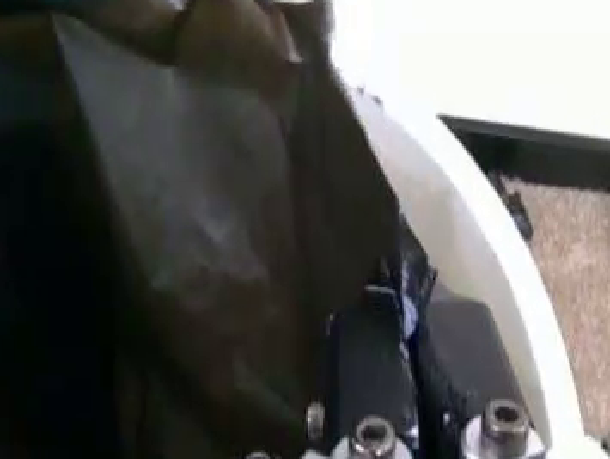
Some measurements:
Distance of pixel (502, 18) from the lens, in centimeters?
48.2 centimeters

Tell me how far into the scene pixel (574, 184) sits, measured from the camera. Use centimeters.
59.2 centimeters

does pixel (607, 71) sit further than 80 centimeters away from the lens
no

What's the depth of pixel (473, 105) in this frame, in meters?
0.551 meters

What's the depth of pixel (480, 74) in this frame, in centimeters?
52.5 centimeters

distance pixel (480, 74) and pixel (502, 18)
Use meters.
0.051 meters

